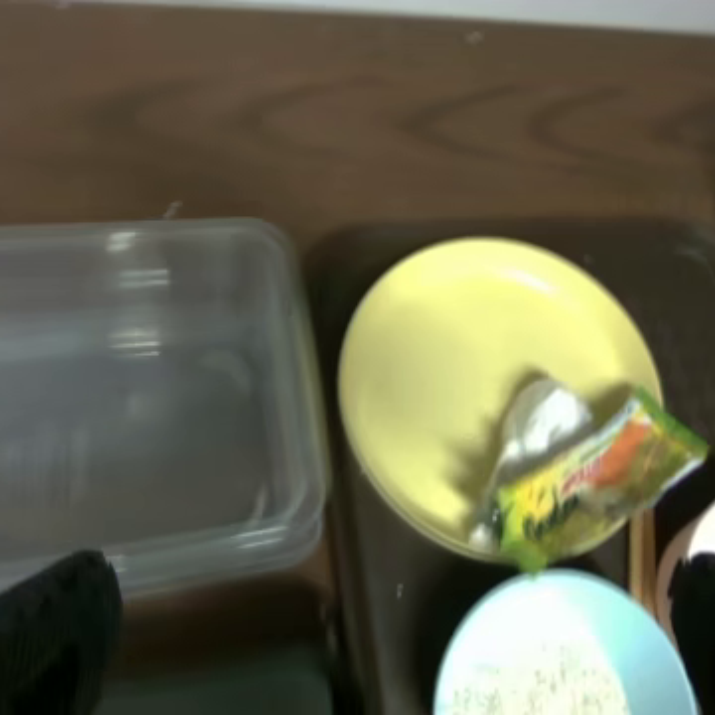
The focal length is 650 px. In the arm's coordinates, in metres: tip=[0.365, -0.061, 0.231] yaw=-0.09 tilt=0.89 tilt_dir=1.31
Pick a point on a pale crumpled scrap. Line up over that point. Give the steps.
Pale crumpled scrap: pixel (543, 420)
Where the gripper would land: (287, 626)
Gap right in the picture ~ 0.121 m
Gap up in the picture ~ 0.100 m
Picture right, in the arm's axes = (cos(yaw), sin(yaw)) = (cos(-0.09), sin(-0.09)) = (0.996, -0.090)
Picture up, in the arm's axes = (-sin(yaw), cos(yaw)) = (0.090, 0.996)
Move = gap right * picture right + gap up * picture up = 0.121 * (0.996, -0.090) + 0.100 * (0.090, 0.996) = (0.130, 0.089) m
Goal = tip + move = (0.365, -0.061) + (0.130, 0.089) = (0.495, 0.028) m
Distance to move = sqrt(0.130**2 + 0.089**2) = 0.158 m
Lined up before the move (within 0.02 m)? 0.158 >= 0.02, so no
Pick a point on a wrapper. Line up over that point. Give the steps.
Wrapper: pixel (598, 473)
Where the gripper would land: (287, 626)
Gap right in the picture ~ 0.153 m
Gap up in the picture ~ 0.076 m
Picture right, in the arm's axes = (cos(yaw), sin(yaw)) = (cos(-0.09), sin(-0.09)) = (0.996, -0.090)
Picture up, in the arm's axes = (-sin(yaw), cos(yaw)) = (0.090, 0.996)
Move = gap right * picture right + gap up * picture up = 0.153 * (0.996, -0.090) + 0.076 * (0.090, 0.996) = (0.159, 0.062) m
Goal = tip + move = (0.365, -0.061) + (0.159, 0.062) = (0.524, 0.001) m
Distance to move = sqrt(0.159**2 + 0.062**2) = 0.171 m
Lined up before the move (within 0.02 m)? 0.171 >= 0.02, so no
